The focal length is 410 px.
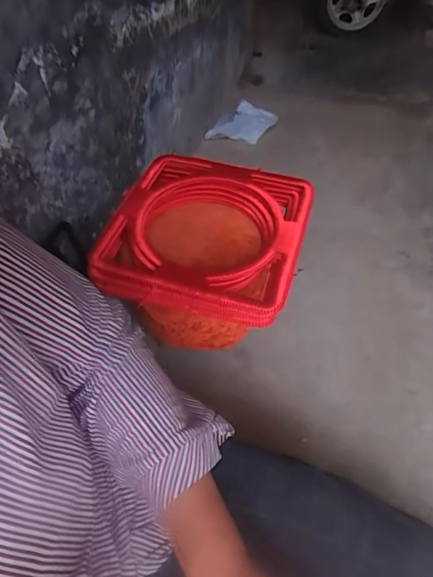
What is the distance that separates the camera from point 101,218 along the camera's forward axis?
2.937 feet

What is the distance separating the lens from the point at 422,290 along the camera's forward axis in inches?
40.20

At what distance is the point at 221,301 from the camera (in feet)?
2.082

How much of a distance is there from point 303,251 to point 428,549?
0.906 meters

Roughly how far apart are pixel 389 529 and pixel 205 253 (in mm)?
532

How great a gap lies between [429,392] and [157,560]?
0.698m

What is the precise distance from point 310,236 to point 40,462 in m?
1.002

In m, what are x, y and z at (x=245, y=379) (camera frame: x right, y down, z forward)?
(0.064, 0.202, 0.911)

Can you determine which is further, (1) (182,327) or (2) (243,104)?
(2) (243,104)

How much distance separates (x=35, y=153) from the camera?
2.170 ft

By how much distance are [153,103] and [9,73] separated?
53.9 centimetres

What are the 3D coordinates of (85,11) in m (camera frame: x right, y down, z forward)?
(-0.233, -0.494, 0.731)

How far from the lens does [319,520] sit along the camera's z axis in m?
0.373

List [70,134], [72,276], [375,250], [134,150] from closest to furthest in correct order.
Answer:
1. [72,276]
2. [70,134]
3. [134,150]
4. [375,250]

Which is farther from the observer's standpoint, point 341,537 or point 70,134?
point 70,134

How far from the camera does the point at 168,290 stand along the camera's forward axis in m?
0.653

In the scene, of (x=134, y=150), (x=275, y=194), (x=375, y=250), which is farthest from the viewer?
(x=375, y=250)

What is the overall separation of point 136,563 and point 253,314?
1.228ft

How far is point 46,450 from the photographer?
356 mm

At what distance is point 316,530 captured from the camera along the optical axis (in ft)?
1.205

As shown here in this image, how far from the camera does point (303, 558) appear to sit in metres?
0.355

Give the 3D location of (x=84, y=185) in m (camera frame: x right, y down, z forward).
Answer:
(-0.266, -0.207, 0.825)
